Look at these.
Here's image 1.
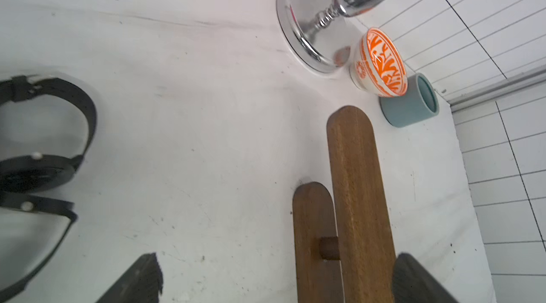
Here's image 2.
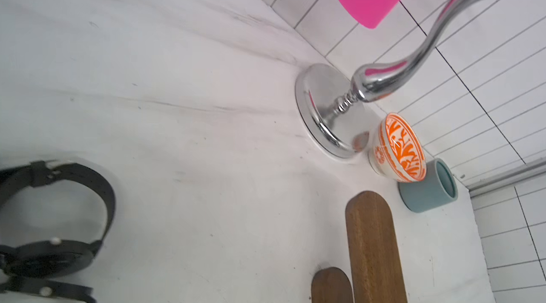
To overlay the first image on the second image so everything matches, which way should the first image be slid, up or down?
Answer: down
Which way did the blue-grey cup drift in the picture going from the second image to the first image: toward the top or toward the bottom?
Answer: toward the top
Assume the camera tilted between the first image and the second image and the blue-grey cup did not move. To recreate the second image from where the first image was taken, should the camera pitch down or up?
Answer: up
